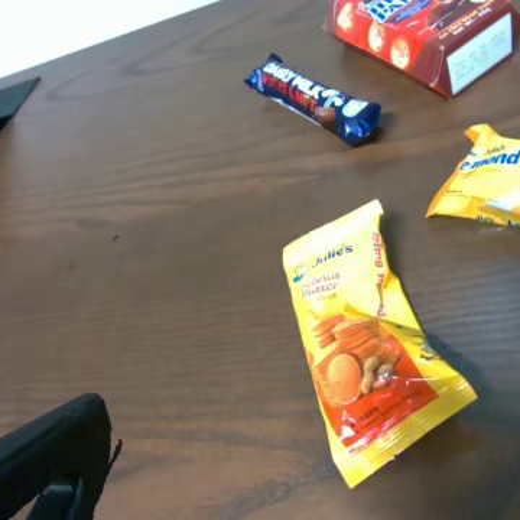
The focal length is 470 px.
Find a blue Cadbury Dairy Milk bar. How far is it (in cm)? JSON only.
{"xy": [340, 113], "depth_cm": 31.2}
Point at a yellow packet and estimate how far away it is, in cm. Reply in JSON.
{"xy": [390, 389], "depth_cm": 19.3}
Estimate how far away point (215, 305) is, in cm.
27.9
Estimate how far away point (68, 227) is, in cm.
37.9
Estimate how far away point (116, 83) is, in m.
0.52
